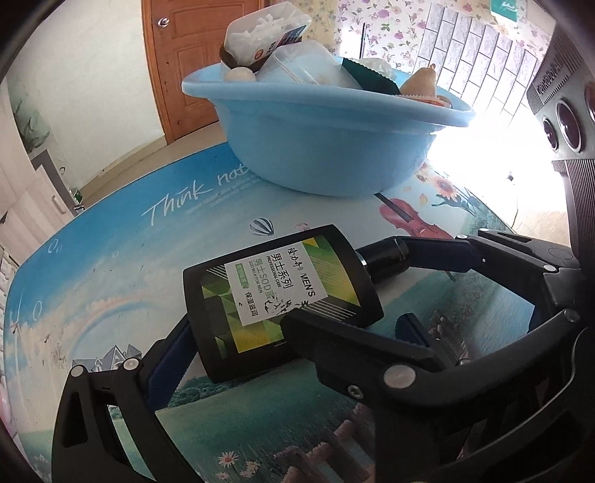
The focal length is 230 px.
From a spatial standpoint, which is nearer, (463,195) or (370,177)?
(370,177)

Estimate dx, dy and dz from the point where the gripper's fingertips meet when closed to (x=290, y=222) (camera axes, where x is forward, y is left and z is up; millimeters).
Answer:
(30, 6, 54)

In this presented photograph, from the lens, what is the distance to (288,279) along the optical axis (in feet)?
0.35

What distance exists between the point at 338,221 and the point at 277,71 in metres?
0.11

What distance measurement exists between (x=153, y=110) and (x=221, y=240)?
1509mm

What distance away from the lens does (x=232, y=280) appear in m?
0.11

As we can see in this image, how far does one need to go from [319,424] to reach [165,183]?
0.750ft

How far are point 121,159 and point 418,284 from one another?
5.393ft

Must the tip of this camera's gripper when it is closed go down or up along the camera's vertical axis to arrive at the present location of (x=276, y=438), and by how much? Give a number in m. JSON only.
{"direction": "down", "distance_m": 0.054}

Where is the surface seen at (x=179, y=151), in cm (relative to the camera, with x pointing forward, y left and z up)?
(121.1, 75.4, 62.0)

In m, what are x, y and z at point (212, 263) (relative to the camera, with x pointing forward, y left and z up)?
(0.111, 0.044, -0.008)

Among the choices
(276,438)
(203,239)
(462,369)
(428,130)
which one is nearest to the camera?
(462,369)

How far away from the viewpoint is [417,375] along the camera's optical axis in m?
0.04

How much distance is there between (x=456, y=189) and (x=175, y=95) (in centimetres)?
159.8

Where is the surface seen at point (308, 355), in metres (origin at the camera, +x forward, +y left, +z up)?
(0.076, -0.004, -0.038)

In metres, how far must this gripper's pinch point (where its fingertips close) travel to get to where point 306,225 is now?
0.06

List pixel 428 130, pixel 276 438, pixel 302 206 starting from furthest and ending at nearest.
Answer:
pixel 302 206 → pixel 428 130 → pixel 276 438

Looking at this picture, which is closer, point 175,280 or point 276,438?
point 276,438

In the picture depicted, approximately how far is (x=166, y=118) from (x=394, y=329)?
5.410 ft

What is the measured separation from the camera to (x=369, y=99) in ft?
0.25

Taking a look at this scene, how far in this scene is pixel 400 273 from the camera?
0.14m

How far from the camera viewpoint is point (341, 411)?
89 millimetres

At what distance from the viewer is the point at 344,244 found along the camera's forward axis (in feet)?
0.39

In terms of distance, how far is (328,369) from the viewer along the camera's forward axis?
0.06 m

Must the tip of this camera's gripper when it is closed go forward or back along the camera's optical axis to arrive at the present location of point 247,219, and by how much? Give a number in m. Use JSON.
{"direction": "forward", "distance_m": 0.031}

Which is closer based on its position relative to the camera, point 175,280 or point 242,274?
point 242,274

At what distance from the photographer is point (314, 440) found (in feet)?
0.26
